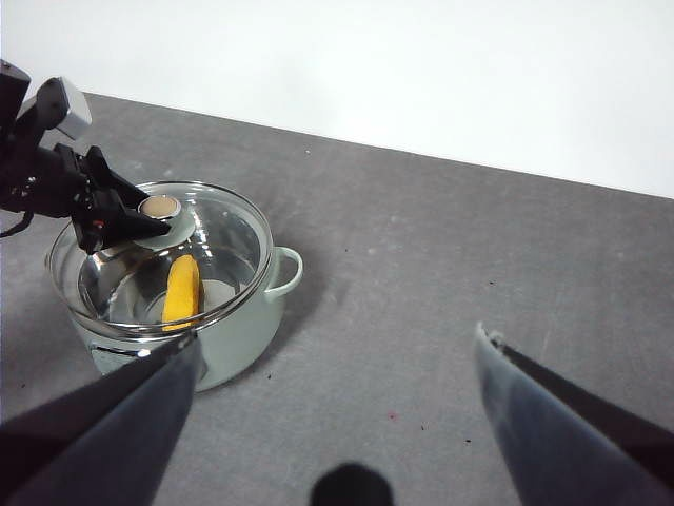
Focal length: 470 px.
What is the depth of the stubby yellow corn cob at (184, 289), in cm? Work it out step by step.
Actual size ≈ 3.6 cm
Edge pixels: (168, 288), (199, 290)
Size in the image = √((199 - 168)² + (290 - 288)²) = 31 px
Distance from the camera = focal length × actual size / size in the image = 470 × 3.6 / 31 = 54.6 cm
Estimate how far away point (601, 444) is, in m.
0.081
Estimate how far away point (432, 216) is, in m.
0.791
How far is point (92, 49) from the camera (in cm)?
96.7
